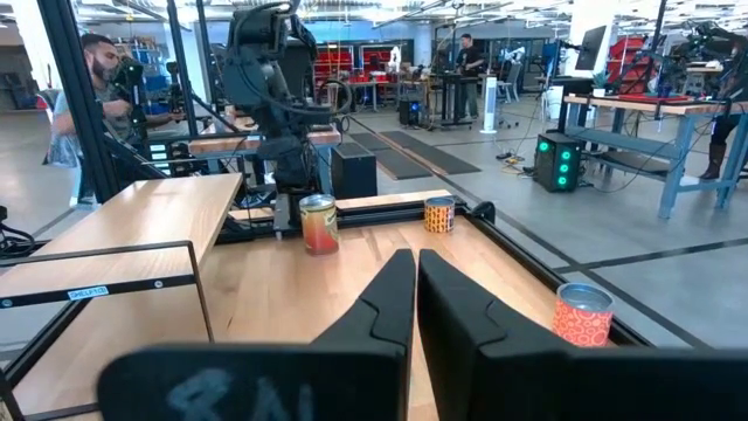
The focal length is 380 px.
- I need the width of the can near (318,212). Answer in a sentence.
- My estimate is 6.5 cm.
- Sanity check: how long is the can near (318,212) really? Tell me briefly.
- Roughly 11.4 cm.
